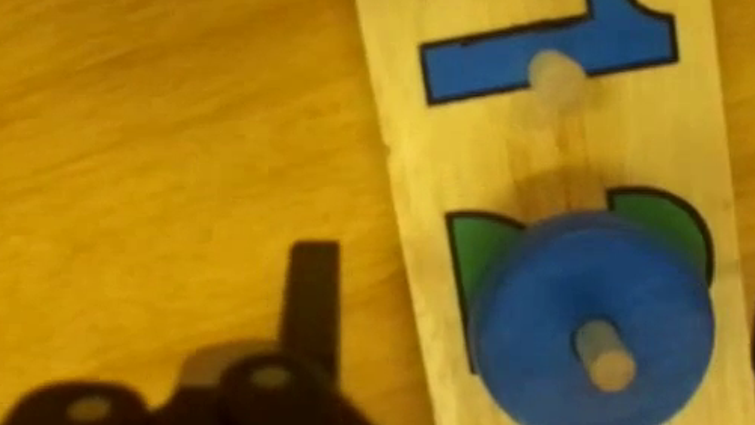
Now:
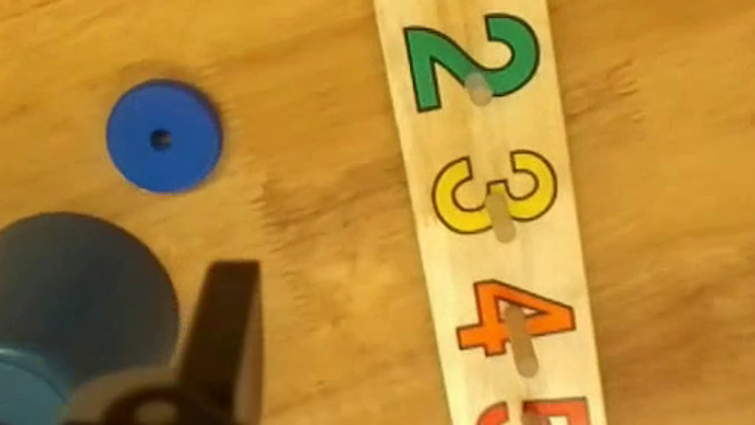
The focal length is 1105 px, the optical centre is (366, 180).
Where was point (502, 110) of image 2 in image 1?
out of view
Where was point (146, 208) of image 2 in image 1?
out of view
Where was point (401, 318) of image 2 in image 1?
out of view
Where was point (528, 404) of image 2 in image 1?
out of view
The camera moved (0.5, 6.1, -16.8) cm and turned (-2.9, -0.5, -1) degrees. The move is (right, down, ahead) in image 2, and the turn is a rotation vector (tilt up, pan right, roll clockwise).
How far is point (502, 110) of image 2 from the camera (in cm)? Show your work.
Same point in image 1: out of view, so can't triangulate
Depth ~ 36.1 cm
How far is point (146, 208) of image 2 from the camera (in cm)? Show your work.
Same point in image 1: out of view, so can't triangulate
Depth ~ 38.0 cm
